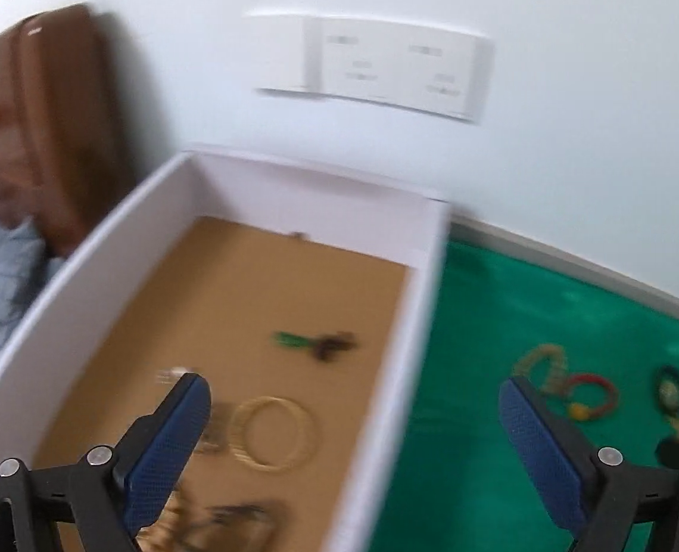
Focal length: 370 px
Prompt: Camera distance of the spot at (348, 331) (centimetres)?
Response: Looks like 35 centimetres.

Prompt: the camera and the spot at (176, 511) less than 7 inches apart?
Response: nope

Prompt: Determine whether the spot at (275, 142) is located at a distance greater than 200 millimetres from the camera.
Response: yep

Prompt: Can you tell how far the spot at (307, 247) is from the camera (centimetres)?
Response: Maybe 43 centimetres.

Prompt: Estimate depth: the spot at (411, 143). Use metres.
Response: I'd say 0.37 metres.

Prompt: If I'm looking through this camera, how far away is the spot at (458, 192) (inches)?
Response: It's 15 inches away.

